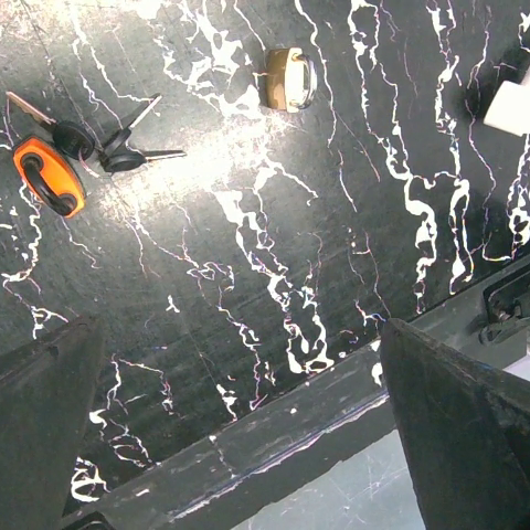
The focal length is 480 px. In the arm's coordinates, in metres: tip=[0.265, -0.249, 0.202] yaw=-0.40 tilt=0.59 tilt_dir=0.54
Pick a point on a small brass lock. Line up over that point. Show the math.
Small brass lock: at (289, 66)
Spot straight below the gripper: (136, 189)
Error right in the image ≈ 0.091 m
Error up in the image ≈ 0.074 m
Image right, in the arm's axes = (cos(yaw), sin(yaw)) = (cos(-0.40), sin(-0.40)) = (0.921, -0.389)
Image up, in the arm's axes = (-sin(yaw), cos(yaw)) = (0.389, 0.921)
Move = error right × image right + error up × image up = 0.091 × (0.921, -0.389) + 0.074 × (0.389, 0.921) = (0.113, 0.033) m
Target = tip + move = (0.265, -0.249) + (0.113, 0.033) = (0.378, -0.216) m
Distance to move = √(0.113² + 0.033²) = 0.118 m
Already lined up (within 0.02 m)? 0.118 ≥ 0.02, so no
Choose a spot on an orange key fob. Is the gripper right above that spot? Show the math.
Orange key fob: at (46, 171)
Spot straight below the gripper: (136, 189)
Error right in the image ≈ -0.052 m
Error up in the image ≈ 0.025 m
Image right, in the arm's axes = (cos(yaw), sin(yaw)) = (cos(-0.40), sin(-0.40)) = (0.921, -0.389)
Image up, in the arm's axes = (-sin(yaw), cos(yaw)) = (0.389, 0.921)
Move = error right × image right + error up × image up = -0.052 × (0.921, -0.389) + 0.025 × (0.389, 0.921) = (-0.038, 0.043) m
Target = tip + move = (0.265, -0.249) + (-0.038, 0.043) = (0.227, -0.206) m
Distance to move = √((-0.038)² + 0.043²) = 0.057 m
Lined up (within 0.02 m)? 0.057 ≥ 0.02, so no
